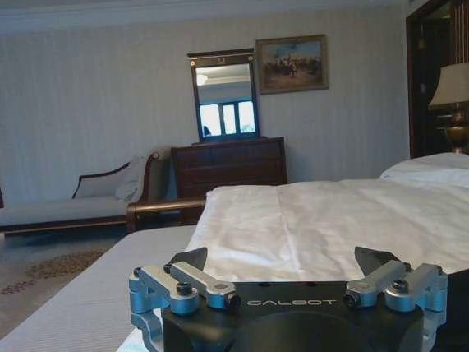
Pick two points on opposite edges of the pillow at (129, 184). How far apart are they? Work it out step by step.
Actual span ≈ 51.3 cm
Opposite edges: (121, 201), (144, 157)
Apparent span = sqrt((144 - 121)^2 + (201 - 157)^2) = 50 px
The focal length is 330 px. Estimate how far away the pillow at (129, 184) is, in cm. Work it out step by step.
Distance = focal length * actual span / apparent span = 330 * 51.3 / 50 = 338.6 cm
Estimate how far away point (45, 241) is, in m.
3.424
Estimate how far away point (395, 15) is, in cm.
371.9
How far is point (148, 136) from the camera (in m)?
3.727
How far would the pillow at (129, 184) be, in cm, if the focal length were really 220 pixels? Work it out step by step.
Distance = focal length * actual span / apparent span = 220 * 51.3 / 50 = 225.7 cm
